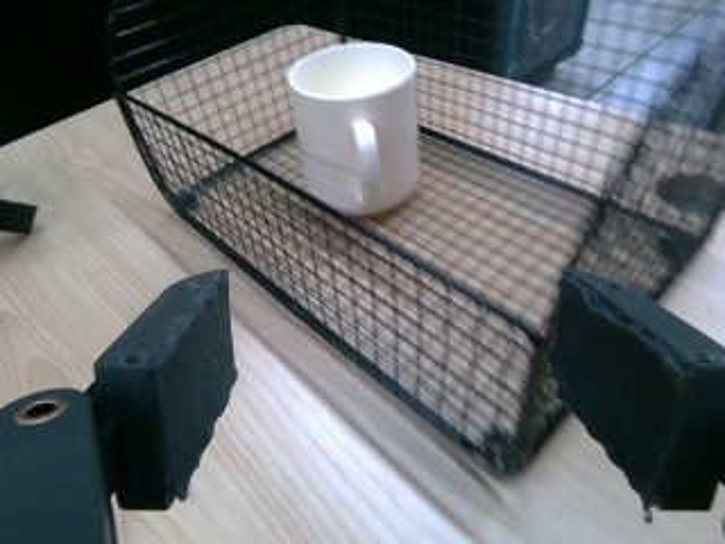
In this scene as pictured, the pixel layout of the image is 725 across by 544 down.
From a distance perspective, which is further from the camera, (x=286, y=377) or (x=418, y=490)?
(x=286, y=377)

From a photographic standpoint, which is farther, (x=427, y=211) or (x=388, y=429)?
(x=427, y=211)

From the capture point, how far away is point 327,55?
33.5 cm

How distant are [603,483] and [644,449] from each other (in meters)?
0.17

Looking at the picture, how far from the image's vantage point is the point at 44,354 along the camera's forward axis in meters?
0.30

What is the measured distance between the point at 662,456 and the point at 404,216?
0.29m

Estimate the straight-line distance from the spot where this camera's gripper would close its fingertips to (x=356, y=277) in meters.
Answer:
0.20

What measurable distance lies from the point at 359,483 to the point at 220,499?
0.211 feet

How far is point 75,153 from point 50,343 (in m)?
0.25

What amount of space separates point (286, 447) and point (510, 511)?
0.11 m

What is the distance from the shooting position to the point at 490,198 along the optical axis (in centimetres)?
35.7

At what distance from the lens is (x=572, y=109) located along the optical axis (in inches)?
17.19

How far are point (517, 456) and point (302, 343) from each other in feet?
0.43

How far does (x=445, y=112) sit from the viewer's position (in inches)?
17.74

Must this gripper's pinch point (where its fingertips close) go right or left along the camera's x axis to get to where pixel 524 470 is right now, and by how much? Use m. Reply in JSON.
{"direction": "right", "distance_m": 0.066}

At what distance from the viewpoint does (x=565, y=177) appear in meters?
0.37

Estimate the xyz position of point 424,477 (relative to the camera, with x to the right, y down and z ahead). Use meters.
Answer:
(0.028, 0.093, 0.224)

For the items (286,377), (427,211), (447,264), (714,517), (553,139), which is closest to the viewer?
(714,517)

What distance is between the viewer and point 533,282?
29.8 cm

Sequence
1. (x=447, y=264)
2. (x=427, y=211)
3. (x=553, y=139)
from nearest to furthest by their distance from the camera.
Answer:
(x=447, y=264)
(x=427, y=211)
(x=553, y=139)

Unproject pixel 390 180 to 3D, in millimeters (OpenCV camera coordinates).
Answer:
(18, -60, 323)

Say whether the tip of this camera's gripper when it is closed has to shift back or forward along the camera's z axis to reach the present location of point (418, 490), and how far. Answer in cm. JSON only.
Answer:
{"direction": "forward", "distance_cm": 10.7}

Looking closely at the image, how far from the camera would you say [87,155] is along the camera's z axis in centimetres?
46.9

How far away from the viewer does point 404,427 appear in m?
0.24

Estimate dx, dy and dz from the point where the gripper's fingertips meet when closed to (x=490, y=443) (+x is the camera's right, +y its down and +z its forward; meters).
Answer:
(0.052, 0.072, 0.113)

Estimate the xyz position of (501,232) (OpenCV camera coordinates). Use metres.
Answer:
(0.093, -0.026, 0.330)
